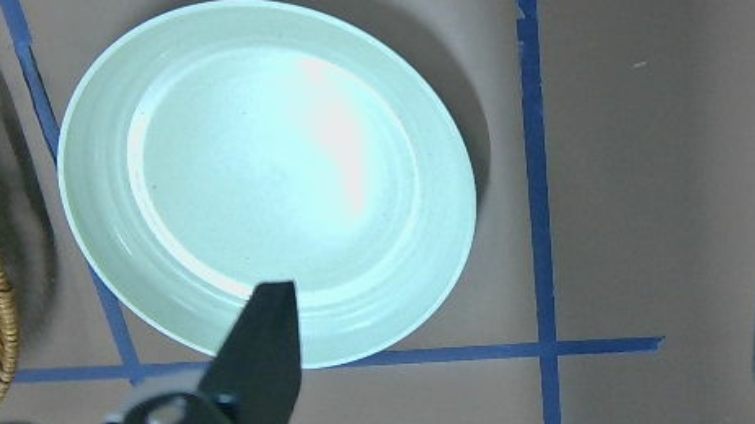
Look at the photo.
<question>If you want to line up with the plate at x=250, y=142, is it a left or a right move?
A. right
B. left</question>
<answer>B</answer>
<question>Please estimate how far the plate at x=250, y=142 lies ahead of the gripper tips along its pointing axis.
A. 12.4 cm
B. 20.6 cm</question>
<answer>B</answer>
